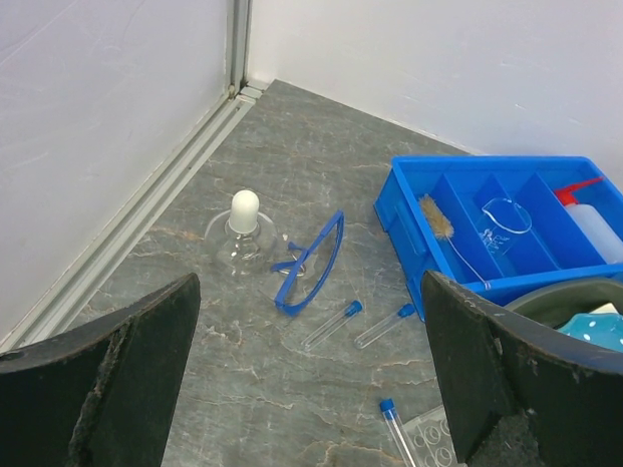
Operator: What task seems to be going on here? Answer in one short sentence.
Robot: A gripper seems to be tidying or sorting lab supplies on a grey surface.
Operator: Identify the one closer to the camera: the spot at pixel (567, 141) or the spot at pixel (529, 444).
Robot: the spot at pixel (529, 444)
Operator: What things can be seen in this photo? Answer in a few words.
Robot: Capped tubes, safety glasses, clear flask, divided bin, wash bottle, brush, beaker, clear rack, dark bowl
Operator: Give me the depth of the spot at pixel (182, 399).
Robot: approximately 359 mm
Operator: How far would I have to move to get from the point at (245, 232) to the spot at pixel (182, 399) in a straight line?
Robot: approximately 169 mm
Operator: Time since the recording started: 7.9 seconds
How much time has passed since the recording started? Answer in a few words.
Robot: 7.9 seconds
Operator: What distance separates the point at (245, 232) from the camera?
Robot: approximately 411 mm
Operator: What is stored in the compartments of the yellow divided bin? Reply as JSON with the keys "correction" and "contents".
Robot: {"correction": "The divided bin is blue, not yellow.", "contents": ["brush", "clear beaker", "wash bottle with a red top"]}
